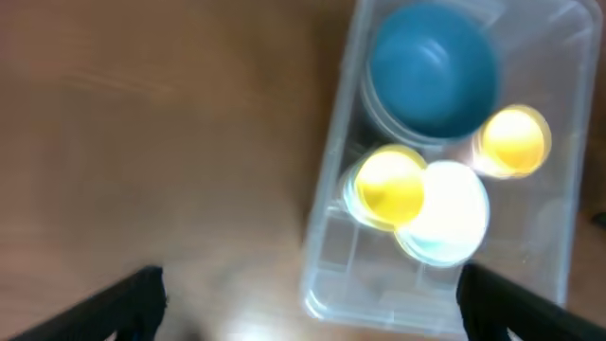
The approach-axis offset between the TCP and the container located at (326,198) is 28.7 cm.
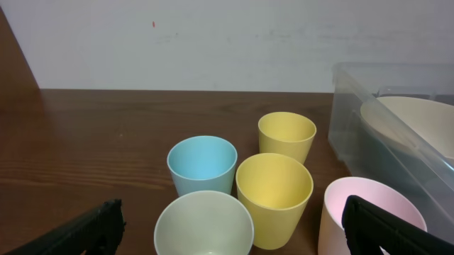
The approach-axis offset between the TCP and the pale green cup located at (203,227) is 8.4 cm.
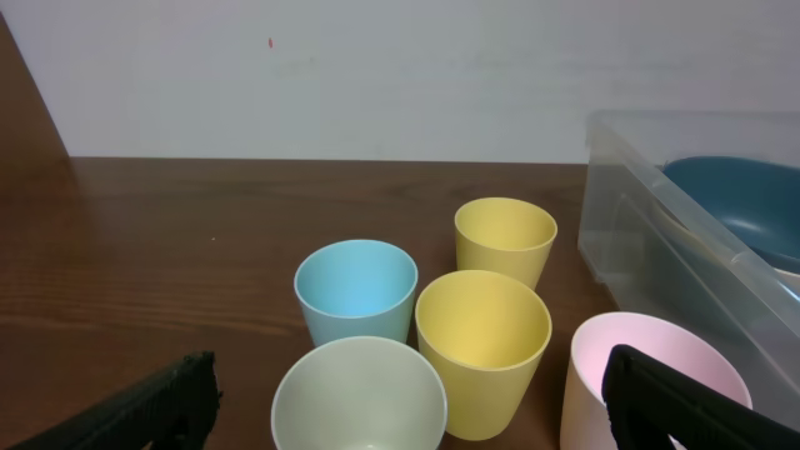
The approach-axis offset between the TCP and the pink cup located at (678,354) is 9.3 cm.
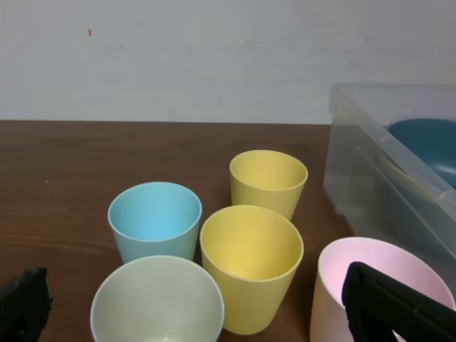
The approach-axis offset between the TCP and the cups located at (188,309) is 8.4 cm.
